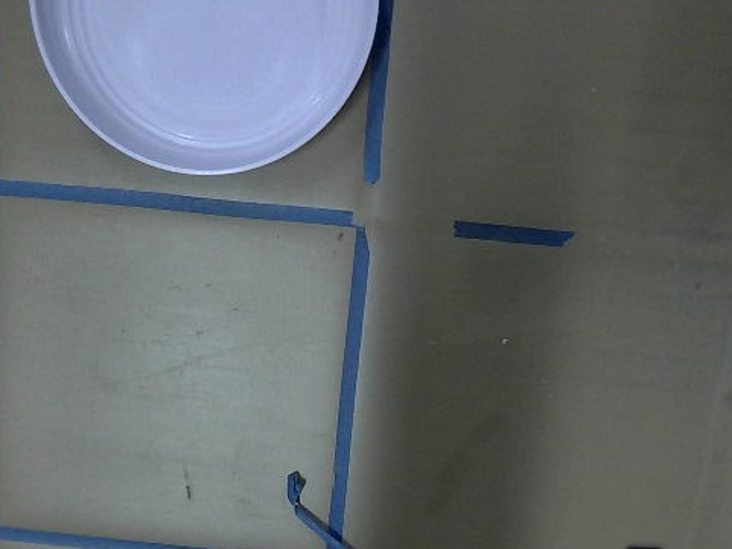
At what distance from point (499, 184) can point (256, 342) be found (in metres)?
0.185

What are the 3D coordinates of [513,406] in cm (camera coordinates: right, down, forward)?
(9.7, 8.7, 46.0)

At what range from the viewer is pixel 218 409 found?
0.466m

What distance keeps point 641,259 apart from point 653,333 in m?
0.049

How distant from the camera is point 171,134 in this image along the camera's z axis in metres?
0.430

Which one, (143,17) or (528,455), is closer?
(143,17)

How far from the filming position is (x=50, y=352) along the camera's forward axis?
0.463m

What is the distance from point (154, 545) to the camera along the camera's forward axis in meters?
0.482

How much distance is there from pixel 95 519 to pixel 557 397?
32.6 cm

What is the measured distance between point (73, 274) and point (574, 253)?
12.62 inches

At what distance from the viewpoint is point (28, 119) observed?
1.444ft

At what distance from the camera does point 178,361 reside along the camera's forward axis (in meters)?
0.462

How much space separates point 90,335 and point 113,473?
0.320ft

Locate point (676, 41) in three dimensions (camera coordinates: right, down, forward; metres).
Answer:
(0.184, -0.138, 0.424)

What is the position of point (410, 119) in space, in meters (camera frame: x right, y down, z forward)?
(0.027, -0.095, 0.434)

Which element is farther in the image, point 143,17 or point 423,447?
point 423,447

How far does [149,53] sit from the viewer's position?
0.426 metres

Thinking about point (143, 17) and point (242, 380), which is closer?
point (143, 17)

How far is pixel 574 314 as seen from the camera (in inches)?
17.71

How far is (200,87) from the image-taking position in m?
0.429

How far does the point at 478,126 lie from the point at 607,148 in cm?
8.0
